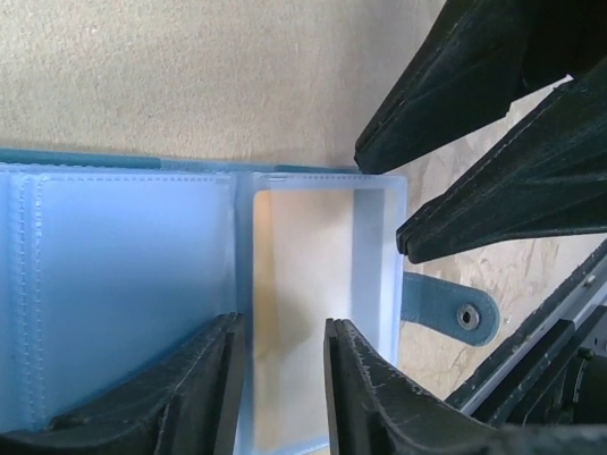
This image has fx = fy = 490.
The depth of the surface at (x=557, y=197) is 13.0 cm.
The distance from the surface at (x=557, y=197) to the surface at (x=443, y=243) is 3.2 cm.
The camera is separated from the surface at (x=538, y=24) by 14.0 cm.
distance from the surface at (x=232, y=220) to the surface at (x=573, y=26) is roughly 11.6 cm
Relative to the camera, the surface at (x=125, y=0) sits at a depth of 12.8 cm.
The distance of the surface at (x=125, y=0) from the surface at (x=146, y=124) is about 3.1 cm.
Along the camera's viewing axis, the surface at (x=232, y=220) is 14.0 cm out.
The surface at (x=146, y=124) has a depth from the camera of 13.4 cm.
